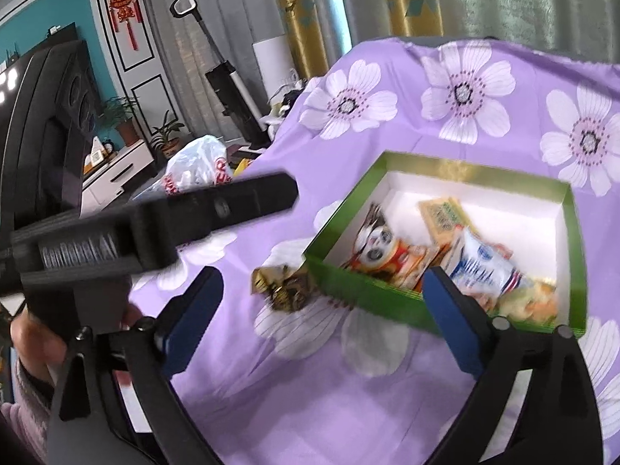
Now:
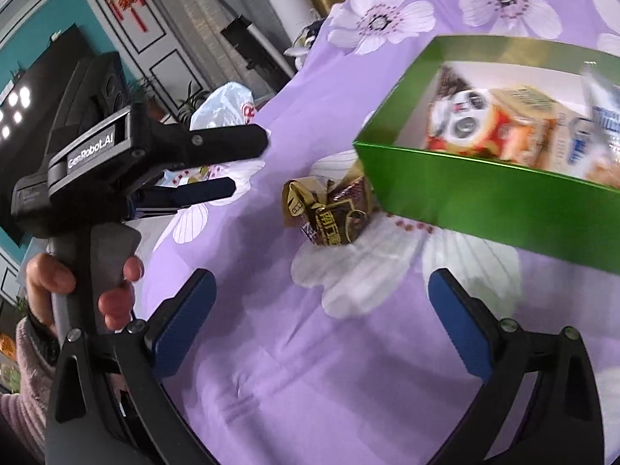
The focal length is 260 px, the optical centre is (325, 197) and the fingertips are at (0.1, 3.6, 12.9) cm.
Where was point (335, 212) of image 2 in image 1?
[287, 292]
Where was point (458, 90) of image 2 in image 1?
[376, 225]
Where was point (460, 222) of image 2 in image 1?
[370, 307]
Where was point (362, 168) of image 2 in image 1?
[306, 268]
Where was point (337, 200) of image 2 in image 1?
[289, 284]
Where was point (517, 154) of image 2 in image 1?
[408, 273]
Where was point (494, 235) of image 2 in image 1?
[393, 317]
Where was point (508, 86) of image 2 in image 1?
[436, 197]
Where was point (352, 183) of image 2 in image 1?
[299, 276]
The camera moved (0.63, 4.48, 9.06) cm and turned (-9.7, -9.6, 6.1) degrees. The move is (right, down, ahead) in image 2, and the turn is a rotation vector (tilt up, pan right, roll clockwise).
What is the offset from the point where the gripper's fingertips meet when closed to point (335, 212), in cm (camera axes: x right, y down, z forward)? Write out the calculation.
In image 1: (287, 292)
Lens distortion: too large to triangulate
Depth ≈ 17.7 cm
Right of the camera = (x - centre x) * depth / focal length = (335 - 325) * 17.7 / 260 = 0.7 cm
Down from the camera = (y - centre y) * depth / focal length = (212 - 197) * 17.7 / 260 = 1.0 cm
From the fingertips = (right, down, depth) - fingertips = (0.7, 1.0, 17.7) - (0.1, 3.6, 12.9) = (0.6, -2.6, 4.8) cm
Would closing now pinch that exact spot? no
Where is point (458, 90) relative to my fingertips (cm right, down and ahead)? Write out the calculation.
In image 1: (376, 225)
Lens distortion: too large to triangulate
Depth ≈ 13.3 cm
Right of the camera ≈ 8.1 cm
Down from the camera ≈ -6.5 cm
From the fingertips = (right, down, depth) - fingertips = (8.1, -6.5, 13.3) - (0.1, 3.6, 12.9) = (8.0, -10.1, 0.4) cm
Would closing now pinch that exact spot? no
